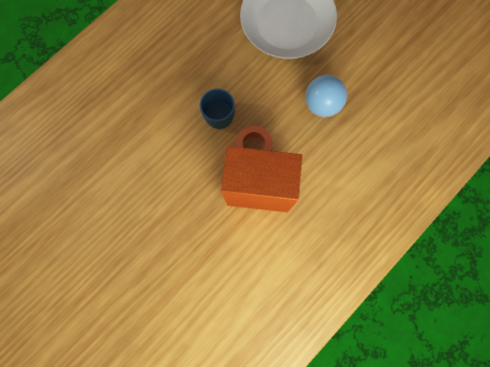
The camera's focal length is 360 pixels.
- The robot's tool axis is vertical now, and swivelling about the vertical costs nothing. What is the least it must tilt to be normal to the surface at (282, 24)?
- Approx. 0°
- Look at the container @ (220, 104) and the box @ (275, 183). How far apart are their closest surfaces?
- Approx. 60 millimeters
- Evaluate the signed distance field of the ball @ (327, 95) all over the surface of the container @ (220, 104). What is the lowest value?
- Approx. 99 millimeters
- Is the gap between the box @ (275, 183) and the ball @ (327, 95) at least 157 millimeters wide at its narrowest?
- No
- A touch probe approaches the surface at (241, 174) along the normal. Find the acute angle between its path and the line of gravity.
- Approx. 0°
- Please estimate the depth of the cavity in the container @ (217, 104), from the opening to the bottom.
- Approx. 32 millimeters
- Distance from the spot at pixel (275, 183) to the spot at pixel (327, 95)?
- Approx. 164 millimeters
